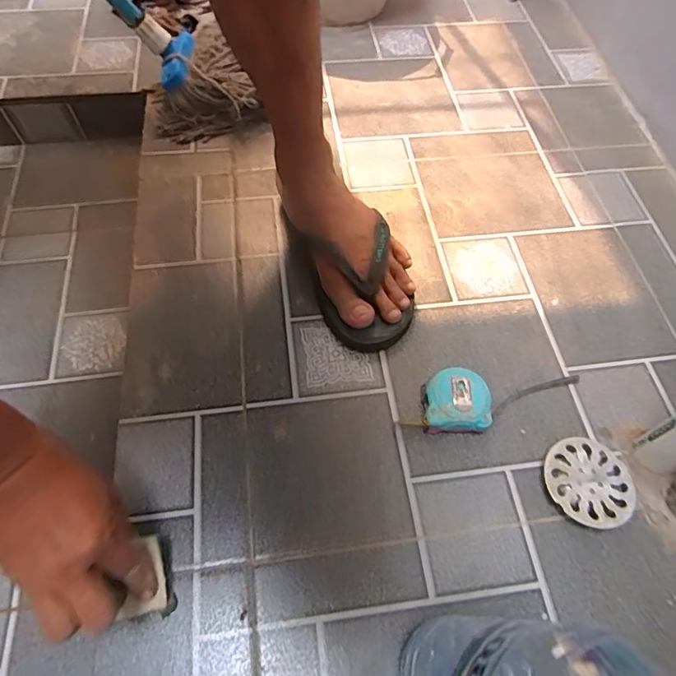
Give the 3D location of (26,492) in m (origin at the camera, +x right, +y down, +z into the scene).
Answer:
(-0.212, 0.105, 0.330)

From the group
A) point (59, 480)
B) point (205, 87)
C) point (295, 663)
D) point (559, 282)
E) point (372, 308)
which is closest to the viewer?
point (59, 480)

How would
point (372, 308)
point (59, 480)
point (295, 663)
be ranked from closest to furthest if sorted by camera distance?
1. point (59, 480)
2. point (295, 663)
3. point (372, 308)

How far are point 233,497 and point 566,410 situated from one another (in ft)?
1.18

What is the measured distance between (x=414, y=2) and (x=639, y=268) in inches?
25.78

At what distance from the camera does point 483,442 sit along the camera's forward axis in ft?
1.64

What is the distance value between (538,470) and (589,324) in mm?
201

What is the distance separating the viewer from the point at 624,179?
0.69 meters

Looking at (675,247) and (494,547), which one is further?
(675,247)

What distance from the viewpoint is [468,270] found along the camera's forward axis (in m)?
0.60

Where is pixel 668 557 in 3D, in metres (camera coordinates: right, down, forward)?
(0.311, 0.207, 0.456)

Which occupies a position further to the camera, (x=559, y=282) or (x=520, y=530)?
(x=559, y=282)

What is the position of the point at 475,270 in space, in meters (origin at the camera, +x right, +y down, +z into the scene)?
(0.172, -0.085, 0.604)

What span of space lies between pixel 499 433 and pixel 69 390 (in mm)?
514

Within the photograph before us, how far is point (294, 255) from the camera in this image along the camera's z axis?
0.61 meters

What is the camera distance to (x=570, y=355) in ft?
1.81

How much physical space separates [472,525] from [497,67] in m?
0.75

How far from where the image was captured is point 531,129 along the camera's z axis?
2.430ft

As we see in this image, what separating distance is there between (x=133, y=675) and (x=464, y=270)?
1.724ft

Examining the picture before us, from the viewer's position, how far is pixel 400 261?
0.57 m

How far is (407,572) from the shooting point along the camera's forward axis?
43.8 cm

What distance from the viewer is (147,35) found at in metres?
0.67

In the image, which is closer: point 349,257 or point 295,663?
point 295,663
